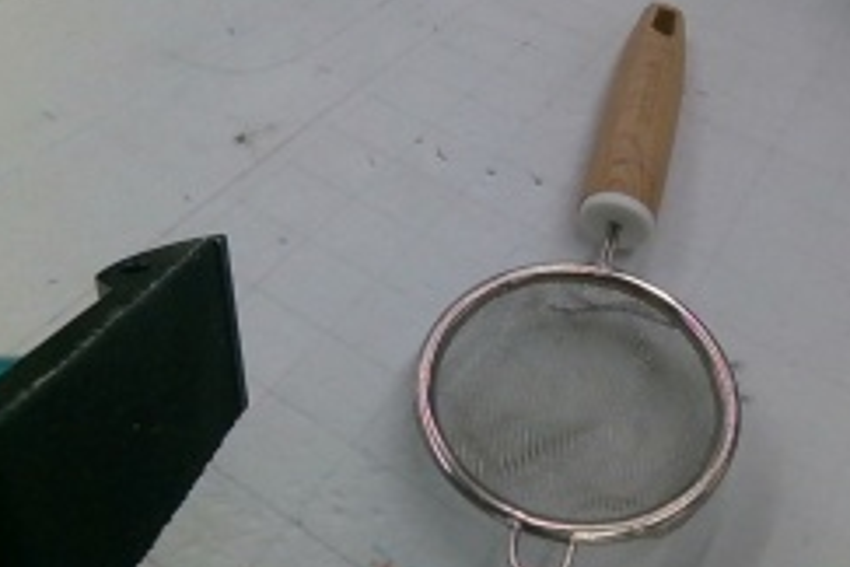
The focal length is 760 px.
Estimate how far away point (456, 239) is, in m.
0.209
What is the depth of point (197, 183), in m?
0.212
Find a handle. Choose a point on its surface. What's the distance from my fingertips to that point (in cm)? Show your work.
Where the fingertips would meet: at (593, 278), depth ≈ 11.4 cm
Handle: at (617, 204), depth ≈ 20.0 cm
Forward = object depth − fingertip depth = 20.0 − 11.4 = 8.6 cm
Right of the fingertips ≈ 1.4 cm
Down from the fingertips ≈ -1.4 cm
Distance = √(forward² + right² + down²) = √(8.6² + 1.4² + (-1.4)²) = 8.8 cm
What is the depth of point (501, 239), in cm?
21.1
